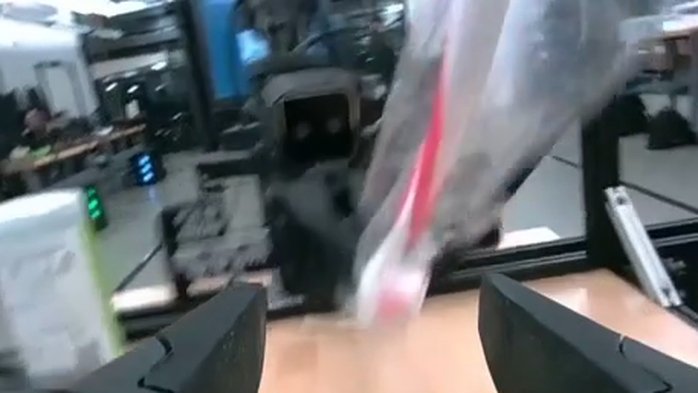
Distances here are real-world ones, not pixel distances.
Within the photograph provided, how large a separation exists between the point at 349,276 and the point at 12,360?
1.756 ft

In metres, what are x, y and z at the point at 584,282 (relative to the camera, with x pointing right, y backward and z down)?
(0.286, -0.614, 0.104)

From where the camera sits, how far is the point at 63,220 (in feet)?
1.67

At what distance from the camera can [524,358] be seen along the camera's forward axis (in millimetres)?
86

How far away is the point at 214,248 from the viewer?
0.860 ft

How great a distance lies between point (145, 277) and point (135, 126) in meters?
2.25

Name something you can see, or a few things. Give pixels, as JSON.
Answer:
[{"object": "wrapped toothbrush", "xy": [445, 153]}]

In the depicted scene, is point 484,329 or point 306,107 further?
point 306,107

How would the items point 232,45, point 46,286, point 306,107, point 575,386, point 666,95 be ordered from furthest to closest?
point 666,95 → point 232,45 → point 46,286 → point 306,107 → point 575,386

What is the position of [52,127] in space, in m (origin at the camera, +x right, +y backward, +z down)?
(-2.775, -4.482, -0.645)

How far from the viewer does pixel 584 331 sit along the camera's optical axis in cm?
7.8

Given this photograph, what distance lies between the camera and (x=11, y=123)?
13.887 feet

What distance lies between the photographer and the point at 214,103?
3.857ft

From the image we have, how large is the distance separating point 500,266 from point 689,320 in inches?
8.25

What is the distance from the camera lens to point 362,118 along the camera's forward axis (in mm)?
292

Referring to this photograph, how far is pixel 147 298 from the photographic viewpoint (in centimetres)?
72.4

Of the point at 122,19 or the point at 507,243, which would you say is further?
the point at 122,19

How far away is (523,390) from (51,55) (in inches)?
212.46
